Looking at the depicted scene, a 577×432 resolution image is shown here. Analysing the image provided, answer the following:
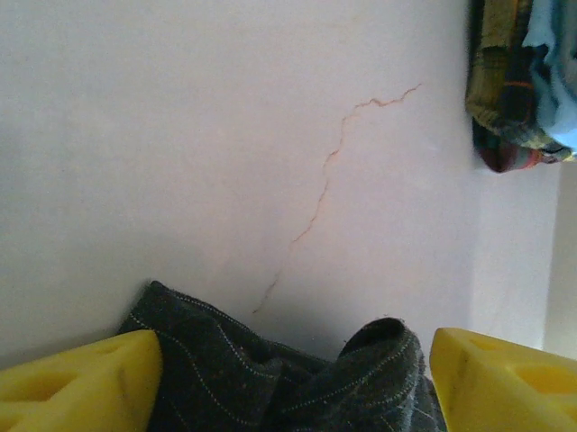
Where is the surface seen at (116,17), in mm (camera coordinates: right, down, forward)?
(-41, -48, 84)

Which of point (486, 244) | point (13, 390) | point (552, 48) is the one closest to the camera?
point (13, 390)

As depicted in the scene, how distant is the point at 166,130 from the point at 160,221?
0.99 inches

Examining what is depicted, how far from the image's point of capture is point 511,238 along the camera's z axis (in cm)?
33.8

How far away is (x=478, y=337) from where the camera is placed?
3.29 inches

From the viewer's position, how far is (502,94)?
8.45 inches

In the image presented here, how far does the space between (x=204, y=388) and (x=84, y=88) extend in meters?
0.08

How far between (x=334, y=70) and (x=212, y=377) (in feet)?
0.39

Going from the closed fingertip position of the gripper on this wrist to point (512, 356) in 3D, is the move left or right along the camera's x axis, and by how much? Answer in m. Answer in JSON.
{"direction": "right", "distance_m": 0.045}

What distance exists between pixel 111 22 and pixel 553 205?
541mm

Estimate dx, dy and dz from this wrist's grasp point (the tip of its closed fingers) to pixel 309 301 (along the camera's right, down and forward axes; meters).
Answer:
(0.007, 0.000, 0.050)

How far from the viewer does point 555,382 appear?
70mm

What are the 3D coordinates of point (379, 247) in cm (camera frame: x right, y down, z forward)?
(4.5, 1.6, 17.5)

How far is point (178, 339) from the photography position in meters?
0.09

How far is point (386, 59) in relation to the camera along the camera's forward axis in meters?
0.16

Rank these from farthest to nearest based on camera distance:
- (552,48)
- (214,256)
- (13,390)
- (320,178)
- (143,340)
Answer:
1. (552,48)
2. (320,178)
3. (214,256)
4. (143,340)
5. (13,390)

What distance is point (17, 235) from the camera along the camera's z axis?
7.5 cm

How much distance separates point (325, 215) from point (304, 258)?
20 mm

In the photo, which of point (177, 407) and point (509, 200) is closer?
point (177, 407)

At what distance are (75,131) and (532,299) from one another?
1.660 feet

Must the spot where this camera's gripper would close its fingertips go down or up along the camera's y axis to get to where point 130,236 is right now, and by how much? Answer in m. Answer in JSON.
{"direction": "up", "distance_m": 0.029}

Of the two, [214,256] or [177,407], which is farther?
[214,256]

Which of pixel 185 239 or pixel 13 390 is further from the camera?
pixel 185 239

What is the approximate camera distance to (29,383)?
69mm

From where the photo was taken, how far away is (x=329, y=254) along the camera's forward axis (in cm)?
14.9

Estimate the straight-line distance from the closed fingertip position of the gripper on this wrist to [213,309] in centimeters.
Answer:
2.9

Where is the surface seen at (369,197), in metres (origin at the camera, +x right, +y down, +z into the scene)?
(0.037, -0.008, 0.165)
